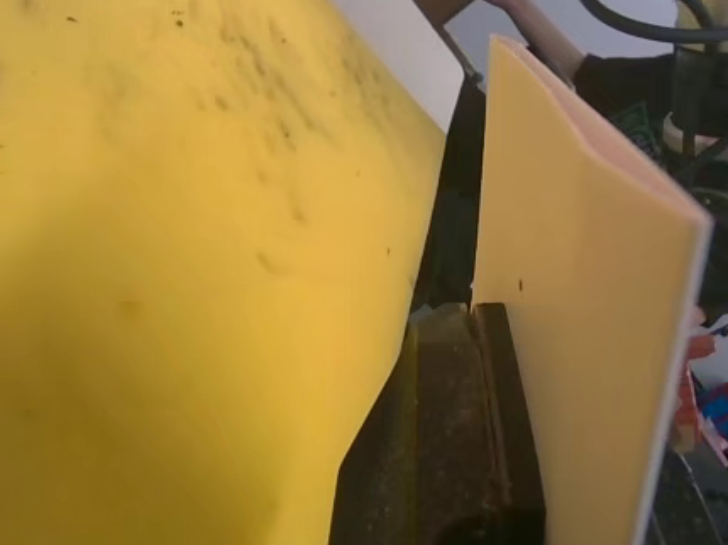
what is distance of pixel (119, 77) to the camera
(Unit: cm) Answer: 19.0 cm
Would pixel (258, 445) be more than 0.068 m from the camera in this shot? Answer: yes
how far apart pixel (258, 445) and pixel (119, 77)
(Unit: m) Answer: 0.108 m
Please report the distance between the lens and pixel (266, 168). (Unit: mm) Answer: 226 mm
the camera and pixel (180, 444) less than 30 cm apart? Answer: yes
